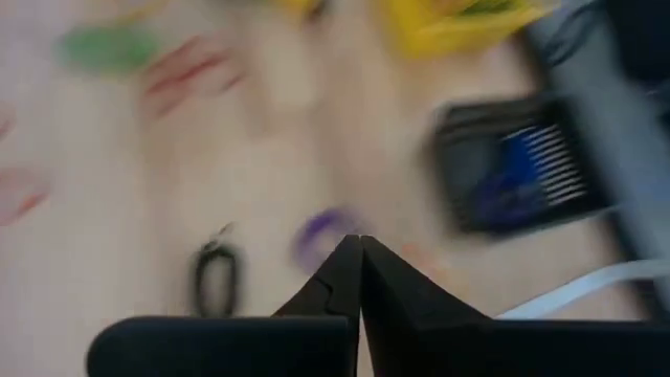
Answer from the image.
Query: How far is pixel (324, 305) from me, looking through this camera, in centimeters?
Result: 6.3 centimeters
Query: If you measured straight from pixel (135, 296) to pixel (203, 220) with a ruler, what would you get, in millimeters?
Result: 64 millimeters
